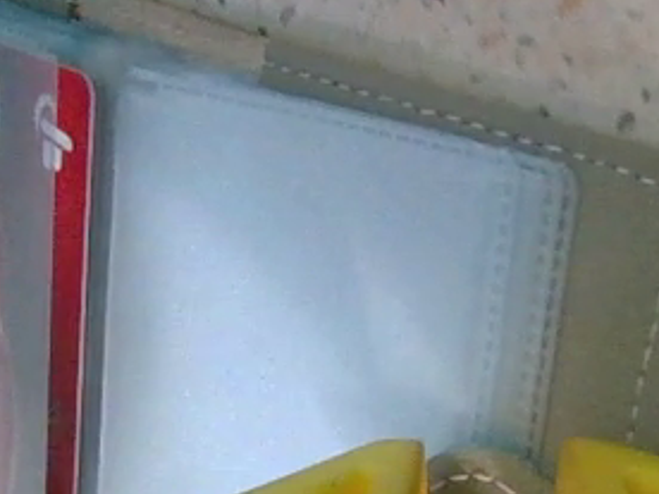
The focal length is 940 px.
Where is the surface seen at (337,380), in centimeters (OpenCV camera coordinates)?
(0.1, 1.6, 11.6)

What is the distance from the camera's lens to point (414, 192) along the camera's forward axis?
105 mm

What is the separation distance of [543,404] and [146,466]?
0.07 m

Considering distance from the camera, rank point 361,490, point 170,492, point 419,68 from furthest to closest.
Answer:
point 170,492
point 419,68
point 361,490

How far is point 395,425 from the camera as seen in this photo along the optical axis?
112mm

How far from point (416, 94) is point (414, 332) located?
2.7 centimetres

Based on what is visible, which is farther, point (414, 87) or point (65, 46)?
point (65, 46)

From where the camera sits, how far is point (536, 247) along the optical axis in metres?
0.10

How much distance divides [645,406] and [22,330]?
0.11m

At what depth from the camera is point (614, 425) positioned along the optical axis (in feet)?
0.30

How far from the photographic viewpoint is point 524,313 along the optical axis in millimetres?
97

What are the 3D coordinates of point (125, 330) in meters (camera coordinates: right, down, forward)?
(-0.029, 0.012, 0.143)

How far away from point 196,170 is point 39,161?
0.04 metres

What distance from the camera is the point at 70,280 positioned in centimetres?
15.1

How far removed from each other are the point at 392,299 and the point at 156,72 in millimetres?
49

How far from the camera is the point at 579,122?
0.09 metres

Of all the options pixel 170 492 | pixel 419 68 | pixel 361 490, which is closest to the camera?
pixel 361 490

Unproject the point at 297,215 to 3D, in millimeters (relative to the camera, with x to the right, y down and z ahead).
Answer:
(-4, -4, 117)

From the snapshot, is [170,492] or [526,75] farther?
[170,492]

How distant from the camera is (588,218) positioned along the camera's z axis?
91 mm

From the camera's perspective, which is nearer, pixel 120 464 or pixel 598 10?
pixel 598 10

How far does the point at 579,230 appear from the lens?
0.09 metres
